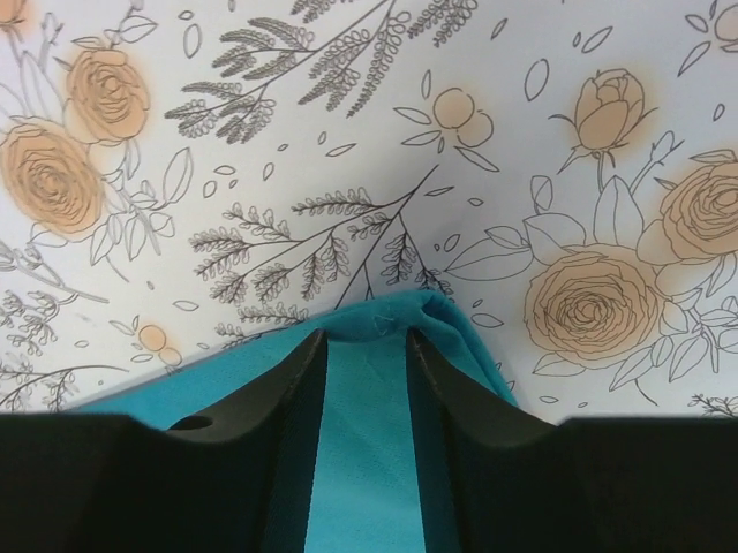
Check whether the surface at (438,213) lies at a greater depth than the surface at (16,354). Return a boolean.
false
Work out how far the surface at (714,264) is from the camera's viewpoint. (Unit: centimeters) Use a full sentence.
The camera sees the surface at (714,264) at a depth of 12.4 centimeters.
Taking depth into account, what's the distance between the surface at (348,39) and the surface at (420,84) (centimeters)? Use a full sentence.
Going straight from the surface at (348,39) to the surface at (420,84) covers 2.2 centimeters.
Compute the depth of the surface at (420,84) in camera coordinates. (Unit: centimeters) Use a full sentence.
Measured from the camera, the surface at (420,84) is 11.9 centimeters away.
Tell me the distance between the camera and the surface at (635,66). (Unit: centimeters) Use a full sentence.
The surface at (635,66) appears at a camera distance of 10.8 centimeters.
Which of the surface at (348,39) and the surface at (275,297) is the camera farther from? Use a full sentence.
Out of the surface at (348,39) and the surface at (275,297), the one further from the camera is the surface at (275,297).
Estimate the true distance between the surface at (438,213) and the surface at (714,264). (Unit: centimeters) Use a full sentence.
Going straight from the surface at (438,213) to the surface at (714,264) covers 7.7 centimeters.
